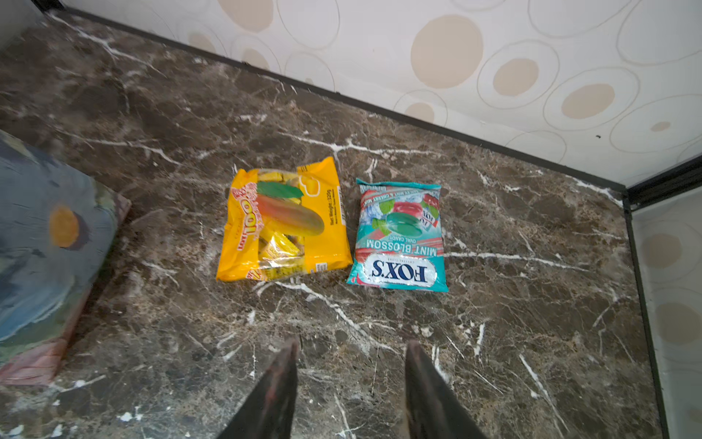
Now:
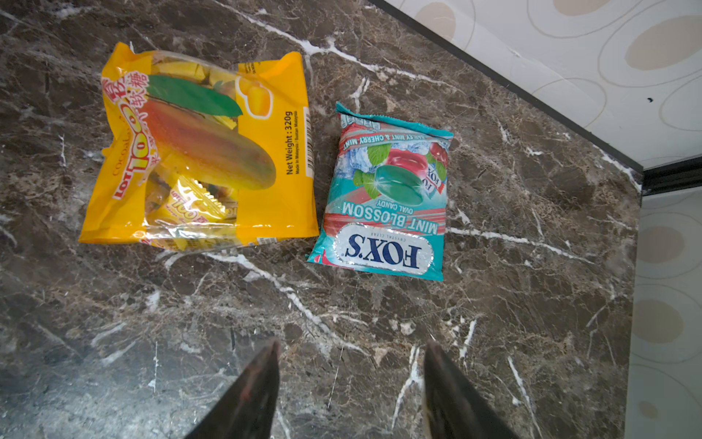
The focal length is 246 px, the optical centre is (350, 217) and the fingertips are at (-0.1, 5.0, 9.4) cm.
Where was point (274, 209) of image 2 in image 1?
[325, 245]
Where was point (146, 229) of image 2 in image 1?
[258, 263]
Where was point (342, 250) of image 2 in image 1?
[369, 272]
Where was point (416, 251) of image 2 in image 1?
[423, 269]
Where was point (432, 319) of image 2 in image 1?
[446, 324]
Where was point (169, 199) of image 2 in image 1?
[268, 246]
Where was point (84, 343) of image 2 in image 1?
[213, 346]
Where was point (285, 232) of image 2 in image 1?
[333, 259]
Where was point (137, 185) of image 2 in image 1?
[252, 240]
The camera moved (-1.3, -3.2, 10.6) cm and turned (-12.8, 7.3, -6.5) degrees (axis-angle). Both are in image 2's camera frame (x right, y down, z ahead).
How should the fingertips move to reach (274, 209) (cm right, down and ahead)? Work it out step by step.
Same point in image 1: (325, 245)
Lens distortion: small, but non-square pixels can throw off triangulation
Depth ≈ 16.6 cm
Right of the camera = (x − centre x) × depth / focal length = (274 − 350) × 16.6 / 246 = -5.1 cm
Down from the camera = (y − centre y) × depth / focal length = (209 − 217) × 16.6 / 246 = -0.5 cm
Offset = (right, down, depth) − fingertips = (-5.1, -0.5, 16.6) − (-0.1, 5.0, 9.4) = (-5.0, -5.5, 7.2) cm
Between the fingers? no
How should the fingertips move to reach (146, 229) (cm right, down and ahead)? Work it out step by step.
Same point in image 1: (258, 263)
Lens distortion: small
With the camera's turn undone = (258, 263) rotated by (12.8, -7.3, 6.5) degrees = (220, 196)
Disparity in x = 220 − 146 = 74 px
Pixels from centre = 220 − 350 = -130 px
Depth = (focal length × move right − pixels from centre × move ahead) / disparity = (246 × (-1.3) − (-130) × 10.6) / 74 = (-319.8 − (-1378)) / 74 = 1058.2 / 74 = 14.3 cm
Right of the camera = (x − centre x) × depth / focal length = (146 − 350) × 14.3 / 246 = -11.9 cm
Down from the camera = (y − centre y) × depth / focal length = (229 − 217) × 14.3 / 246 = 0.7 cm
Offset = (right, down, depth) − fingertips = (-11.9, 0.7, 14.3) − (-0.1, 5.0, 9.4) = (-11.8, -4.3, 4.9) cm
Between the fingers? no
